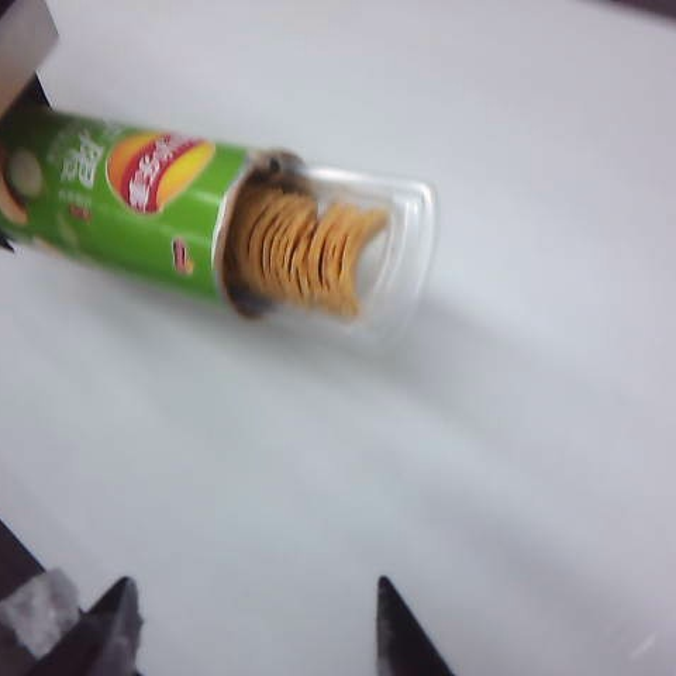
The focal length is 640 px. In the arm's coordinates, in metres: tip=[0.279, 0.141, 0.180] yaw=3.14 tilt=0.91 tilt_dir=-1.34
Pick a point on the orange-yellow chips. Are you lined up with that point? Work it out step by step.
Orange-yellow chips: at (297, 254)
Spot straight below the gripper: (439, 566)
Gap right in the picture ≈ -0.026 m
Gap up in the picture ≈ 0.101 m
Picture right, in the arm's axes = (cos(yaw), sin(yaw)) = (cos(3.14), sin(3.14)) = (-1.000, 0.002)
Picture up, in the arm's axes = (-sin(yaw), cos(yaw)) = (-0.002, -1.000)
Move = gap right × picture right + gap up × picture up = -0.026 × (-1.000, 0.002) + 0.101 × (-0.002, -1.000) = (0.026, -0.101) m
Goal = tip + move = (0.279, 0.141) + (0.026, -0.101) = (0.305, 0.040) m
Length of the move = √(0.026² + (-0.101)²) = 0.104 m
Lined up (within 0.02 m)? 0.104 ≥ 0.02, so no
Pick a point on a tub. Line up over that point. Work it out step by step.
Tub: at (123, 190)
Spot straight below the gripper: (439, 566)
Gap right in the picture ≈ -0.090 m
Gap up in the picture ≈ 0.128 m
Picture right, in the arm's axes = (cos(yaw), sin(yaw)) = (cos(3.14), sin(3.14)) = (-1.000, 0.002)
Picture up, in the arm's axes = (-sin(yaw), cos(yaw)) = (-0.002, -1.000)
Move = gap right × picture right + gap up × picture up = -0.090 × (-1.000, 0.002) + 0.128 × (-0.002, -1.000) = (0.090, -0.128) m
Goal = tip + move = (0.279, 0.141) + (0.090, -0.128) = (0.369, 0.013) m
Length of the move = √(0.090² + (-0.128)²) = 0.156 m
Lined up to begin with (within 0.02 m)? 0.156 ≥ 0.02, so no
